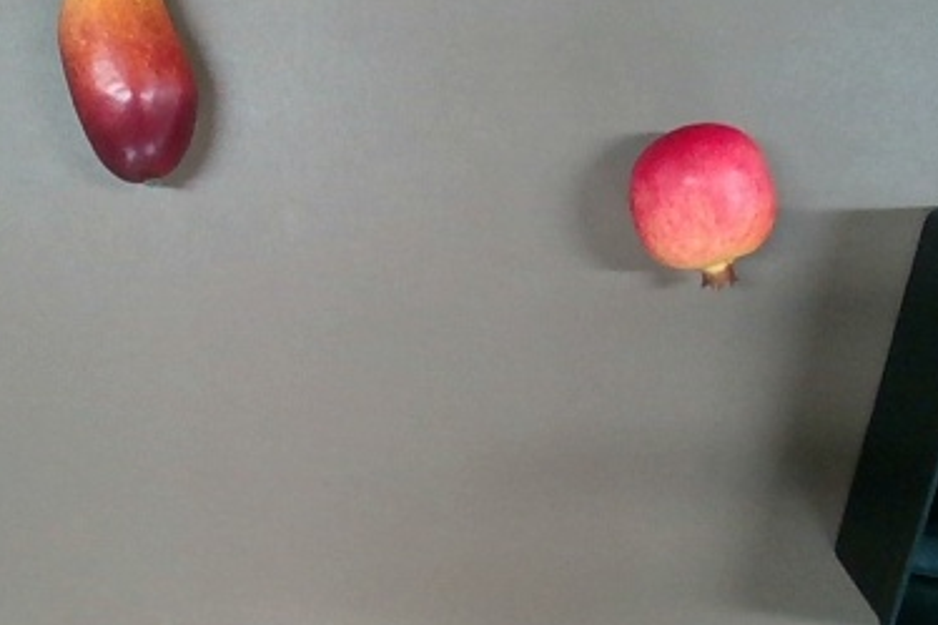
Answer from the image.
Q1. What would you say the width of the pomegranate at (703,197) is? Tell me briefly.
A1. A gripper closing on the pomegranate at (703,197) needs an opening of about 7.8 cm.

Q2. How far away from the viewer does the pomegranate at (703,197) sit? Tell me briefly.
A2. The distance from the camera to the pomegranate at (703,197) is 49.3 cm.

